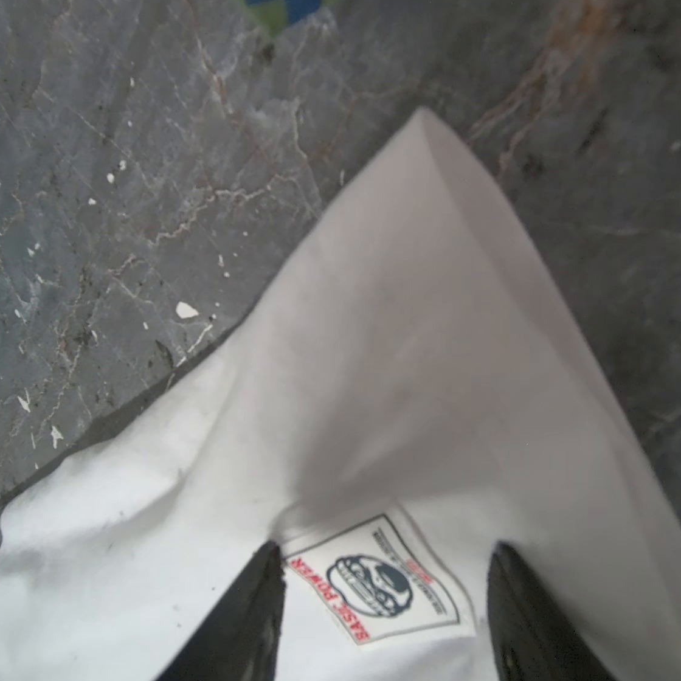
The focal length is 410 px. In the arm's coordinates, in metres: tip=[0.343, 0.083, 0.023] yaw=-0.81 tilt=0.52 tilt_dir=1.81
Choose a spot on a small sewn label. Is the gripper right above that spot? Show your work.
Small sewn label: at (374, 573)
Spot straight below the gripper: (398, 541)
Gap right in the image ≈ -0.006 m
Gap up in the image ≈ -0.011 m
Image right, in the arm's axes = (cos(yaw), sin(yaw)) = (cos(-0.81), sin(-0.81)) = (0.689, -0.724)
Image up, in the arm's axes = (-sin(yaw), cos(yaw)) = (0.724, 0.689)
Move = gap right · image right + gap up · image up = -0.006 · (0.689, -0.724) + (-0.011) · (0.724, 0.689) = (-0.012, -0.003) m
New position = tip + move = (0.343, 0.083) + (-0.012, -0.003) = (0.331, 0.080) m
Length of the move = √((-0.012)² + (-0.003)²) = 0.012 m
Lined up (within 0.02 m)? 0.012 < 0.02, so yes
